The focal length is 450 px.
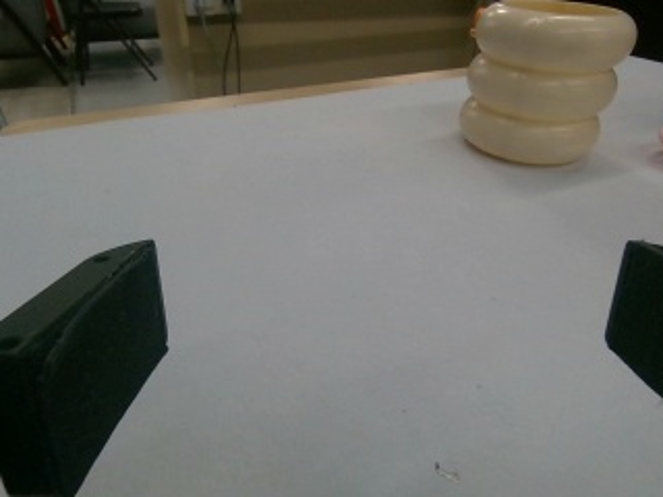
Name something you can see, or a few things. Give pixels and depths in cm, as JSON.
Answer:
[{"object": "cup", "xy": [545, 85], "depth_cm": 29.3}]

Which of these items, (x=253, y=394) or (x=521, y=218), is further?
(x=521, y=218)

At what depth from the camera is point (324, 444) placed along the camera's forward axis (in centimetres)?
14.9

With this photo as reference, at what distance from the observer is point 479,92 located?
1.058 feet

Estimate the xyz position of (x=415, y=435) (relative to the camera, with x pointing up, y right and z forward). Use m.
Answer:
(-0.064, 0.028, 0.152)

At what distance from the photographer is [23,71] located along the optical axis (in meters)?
3.161

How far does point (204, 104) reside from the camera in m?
0.494

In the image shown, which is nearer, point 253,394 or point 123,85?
point 253,394

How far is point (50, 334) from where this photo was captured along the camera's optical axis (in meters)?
0.060

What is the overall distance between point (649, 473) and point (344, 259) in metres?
0.148

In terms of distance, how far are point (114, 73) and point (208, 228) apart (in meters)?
3.385

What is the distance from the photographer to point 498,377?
17.2 cm

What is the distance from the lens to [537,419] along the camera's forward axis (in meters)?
0.158

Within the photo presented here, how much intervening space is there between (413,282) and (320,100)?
11.32 inches

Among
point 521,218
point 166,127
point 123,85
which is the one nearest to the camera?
point 521,218

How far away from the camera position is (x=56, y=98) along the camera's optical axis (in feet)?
8.789

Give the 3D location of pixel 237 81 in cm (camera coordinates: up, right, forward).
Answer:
(57.3, -32.4, 154.6)

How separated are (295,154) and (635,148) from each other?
0.918 feet
